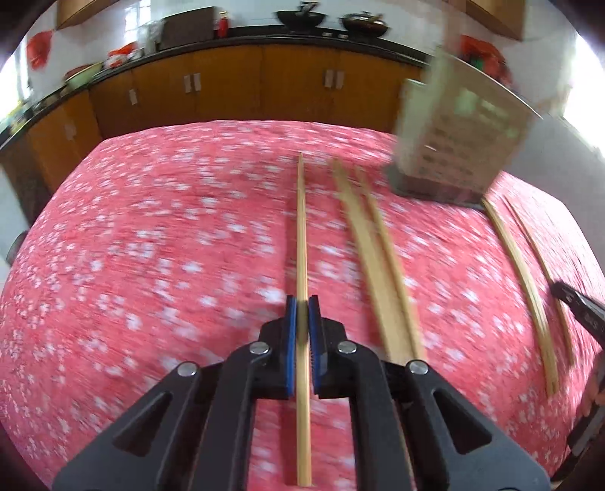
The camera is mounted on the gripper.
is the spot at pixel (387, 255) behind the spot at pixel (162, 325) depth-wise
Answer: Yep
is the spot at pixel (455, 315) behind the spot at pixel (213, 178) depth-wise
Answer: Nope
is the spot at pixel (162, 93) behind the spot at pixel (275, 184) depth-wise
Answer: Yep
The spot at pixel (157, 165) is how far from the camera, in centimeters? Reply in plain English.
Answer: The spot at pixel (157, 165) lies at roughly 21.1 cm from the camera.
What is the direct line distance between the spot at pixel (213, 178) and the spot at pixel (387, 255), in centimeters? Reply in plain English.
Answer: The vector from the spot at pixel (213, 178) to the spot at pixel (387, 255) has a length of 16.6 cm.
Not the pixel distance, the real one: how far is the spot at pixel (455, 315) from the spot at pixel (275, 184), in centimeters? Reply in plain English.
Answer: Between the spot at pixel (455, 315) and the spot at pixel (275, 184), the distance is 18.0 cm.
